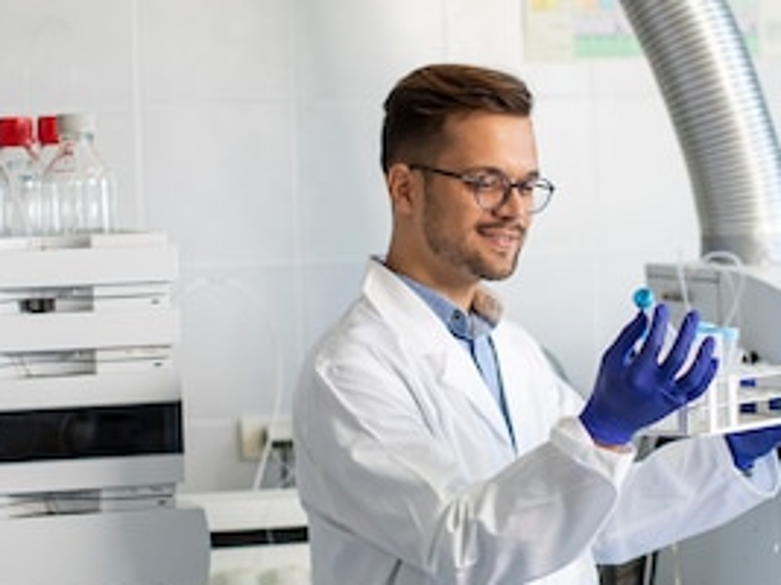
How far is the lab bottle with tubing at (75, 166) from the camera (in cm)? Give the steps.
Endpoints: (74, 113), (80, 234)
Real span ~ 15.4 cm
Span in pixels = sqrt((80 - 74)**2 + (234 - 113)**2) = 121 px
Focal length ~ 2050 px
Depth = focal length * real span / span in pixels = 2050 * 15.4 / 121 = 260.9 cm
